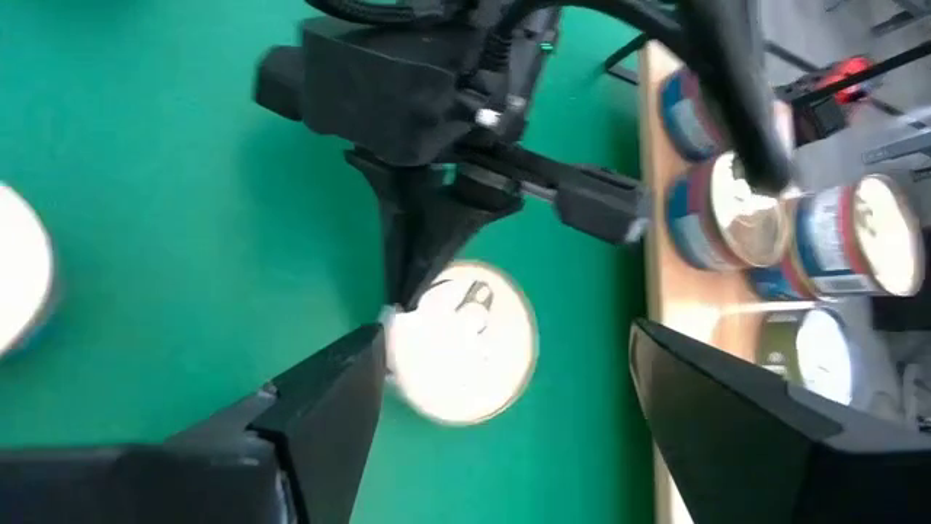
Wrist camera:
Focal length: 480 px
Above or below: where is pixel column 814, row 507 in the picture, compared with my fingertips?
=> Below.
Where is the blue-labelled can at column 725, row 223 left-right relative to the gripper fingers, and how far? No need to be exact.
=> 16 centimetres to the right.
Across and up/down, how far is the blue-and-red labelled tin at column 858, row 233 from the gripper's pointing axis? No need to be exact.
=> 25 centimetres to the right / 4 centimetres down.
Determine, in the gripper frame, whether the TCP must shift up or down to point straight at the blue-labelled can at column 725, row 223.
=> Down.
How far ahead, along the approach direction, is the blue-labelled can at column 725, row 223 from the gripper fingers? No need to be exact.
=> Approximately 21 centimetres.
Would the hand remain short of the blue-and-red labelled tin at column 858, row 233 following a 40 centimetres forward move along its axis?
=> No.
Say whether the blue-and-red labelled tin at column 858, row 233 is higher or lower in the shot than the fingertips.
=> Higher.
